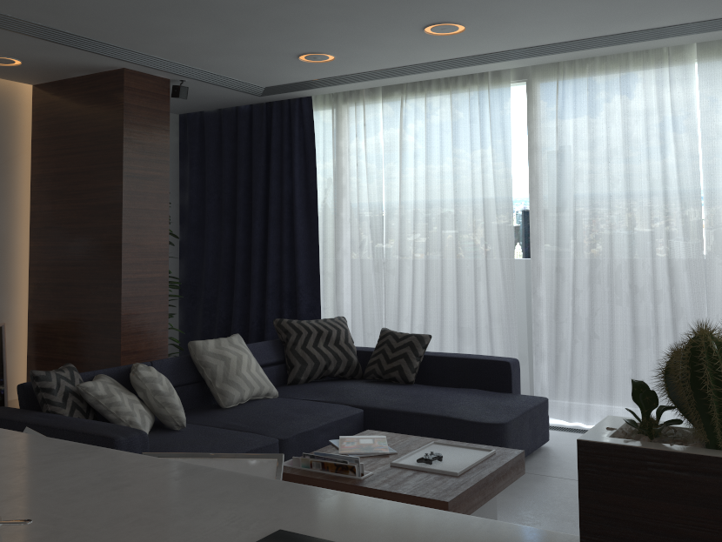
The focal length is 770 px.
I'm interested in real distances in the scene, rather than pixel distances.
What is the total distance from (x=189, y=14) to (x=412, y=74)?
6.65 ft

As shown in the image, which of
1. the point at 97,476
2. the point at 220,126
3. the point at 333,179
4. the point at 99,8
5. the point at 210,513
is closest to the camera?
the point at 210,513

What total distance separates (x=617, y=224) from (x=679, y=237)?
408 millimetres

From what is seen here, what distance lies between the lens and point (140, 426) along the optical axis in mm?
3746

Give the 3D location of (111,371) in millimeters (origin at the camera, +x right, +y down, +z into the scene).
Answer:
(-1335, 531, 4170)

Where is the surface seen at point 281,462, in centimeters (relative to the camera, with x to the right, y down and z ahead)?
(-20, 48, 200)

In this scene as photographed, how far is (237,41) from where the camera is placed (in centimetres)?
473

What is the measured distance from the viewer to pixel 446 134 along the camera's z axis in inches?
236

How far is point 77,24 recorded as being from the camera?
171 inches

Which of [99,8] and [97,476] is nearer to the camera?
[97,476]

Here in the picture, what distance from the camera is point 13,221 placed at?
5.97m

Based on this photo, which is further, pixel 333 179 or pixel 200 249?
pixel 200 249

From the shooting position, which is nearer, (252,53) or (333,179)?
(252,53)

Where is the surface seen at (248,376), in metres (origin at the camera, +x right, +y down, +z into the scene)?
(-0.68, 0.63, 4.69)

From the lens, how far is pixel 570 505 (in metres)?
3.82

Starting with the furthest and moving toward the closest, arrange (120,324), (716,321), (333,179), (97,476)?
(333,179), (120,324), (716,321), (97,476)

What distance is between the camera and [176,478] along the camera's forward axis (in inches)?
64.3

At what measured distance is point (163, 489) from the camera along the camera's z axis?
1559 mm

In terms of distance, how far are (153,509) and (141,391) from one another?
104 inches

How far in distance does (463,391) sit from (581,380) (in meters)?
1.00

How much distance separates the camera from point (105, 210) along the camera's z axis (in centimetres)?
550

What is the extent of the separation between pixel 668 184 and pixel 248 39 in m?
2.89

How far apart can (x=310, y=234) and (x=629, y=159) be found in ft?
8.82
